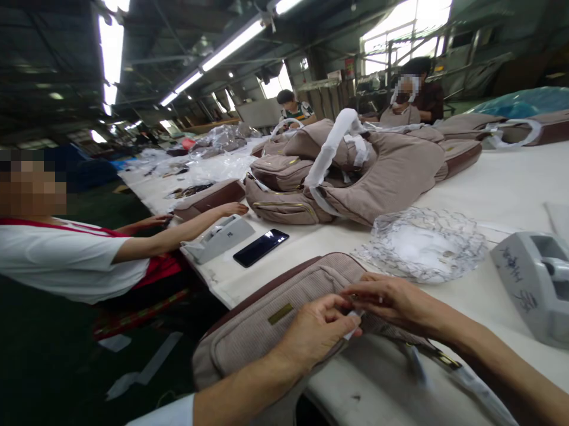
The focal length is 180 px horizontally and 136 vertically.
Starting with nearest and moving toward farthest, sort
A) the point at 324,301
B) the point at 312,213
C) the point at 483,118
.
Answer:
the point at 324,301, the point at 312,213, the point at 483,118

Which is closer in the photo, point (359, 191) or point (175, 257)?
point (359, 191)

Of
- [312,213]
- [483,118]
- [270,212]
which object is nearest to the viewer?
[312,213]

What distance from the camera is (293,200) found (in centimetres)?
58.9

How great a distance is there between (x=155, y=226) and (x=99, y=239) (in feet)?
1.142

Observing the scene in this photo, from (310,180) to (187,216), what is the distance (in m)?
0.619

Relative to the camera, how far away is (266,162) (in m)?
0.739

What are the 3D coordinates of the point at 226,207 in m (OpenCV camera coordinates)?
(-0.207, -0.027, 0.707)

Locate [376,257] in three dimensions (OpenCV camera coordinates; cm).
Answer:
(22.8, 14.7, 43.3)

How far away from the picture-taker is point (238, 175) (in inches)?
40.92

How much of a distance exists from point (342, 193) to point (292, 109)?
2.080 metres

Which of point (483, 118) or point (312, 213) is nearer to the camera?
point (312, 213)

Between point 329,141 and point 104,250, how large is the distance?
2.300 ft

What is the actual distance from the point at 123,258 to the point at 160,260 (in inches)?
11.48

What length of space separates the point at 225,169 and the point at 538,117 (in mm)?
1520

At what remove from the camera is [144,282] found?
2.715 feet

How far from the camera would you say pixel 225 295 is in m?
0.482

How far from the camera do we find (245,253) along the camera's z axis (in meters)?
0.605

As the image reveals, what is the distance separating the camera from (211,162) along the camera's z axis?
1258 mm

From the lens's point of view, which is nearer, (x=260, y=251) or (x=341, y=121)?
(x=341, y=121)

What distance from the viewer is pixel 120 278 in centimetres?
74.3

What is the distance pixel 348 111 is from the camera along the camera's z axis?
349 millimetres

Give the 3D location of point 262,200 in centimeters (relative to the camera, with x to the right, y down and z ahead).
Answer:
(-7.2, -6.1, 65.3)
